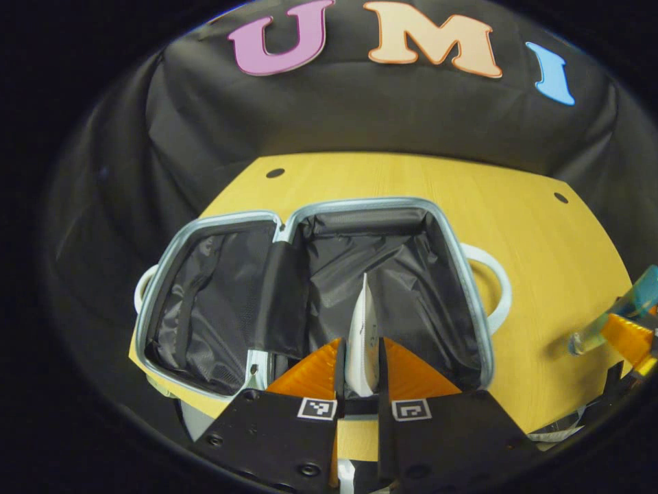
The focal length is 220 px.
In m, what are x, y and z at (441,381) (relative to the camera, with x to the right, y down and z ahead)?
(0.049, 0.072, 0.073)

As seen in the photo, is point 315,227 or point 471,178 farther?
point 471,178

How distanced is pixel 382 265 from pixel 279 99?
54.9cm

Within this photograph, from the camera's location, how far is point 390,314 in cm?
25.9

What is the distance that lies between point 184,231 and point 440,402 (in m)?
0.45

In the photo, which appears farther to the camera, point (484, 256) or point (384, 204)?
point (384, 204)

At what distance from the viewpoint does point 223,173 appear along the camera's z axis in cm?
69.8

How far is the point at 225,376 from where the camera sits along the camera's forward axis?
0.639ft

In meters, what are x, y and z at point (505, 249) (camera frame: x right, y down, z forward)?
(0.304, 0.003, 0.291)

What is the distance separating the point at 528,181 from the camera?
16.39 inches

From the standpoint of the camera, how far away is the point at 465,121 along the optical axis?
400mm

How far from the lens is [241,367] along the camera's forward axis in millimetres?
203

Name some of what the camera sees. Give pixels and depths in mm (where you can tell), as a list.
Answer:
- pale blue suitcase (312, 208): 332 mm
- white handle (497, 289)
- wooden table (532, 226): 310 mm
- bottle (620, 309)
- white tube (362, 337)

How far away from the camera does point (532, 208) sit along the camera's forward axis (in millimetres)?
344

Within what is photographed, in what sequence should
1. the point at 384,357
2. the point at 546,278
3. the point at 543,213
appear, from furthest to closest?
the point at 543,213 > the point at 546,278 > the point at 384,357

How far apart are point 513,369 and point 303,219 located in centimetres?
39.3

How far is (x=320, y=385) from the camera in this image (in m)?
0.08

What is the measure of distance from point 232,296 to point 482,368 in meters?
0.31
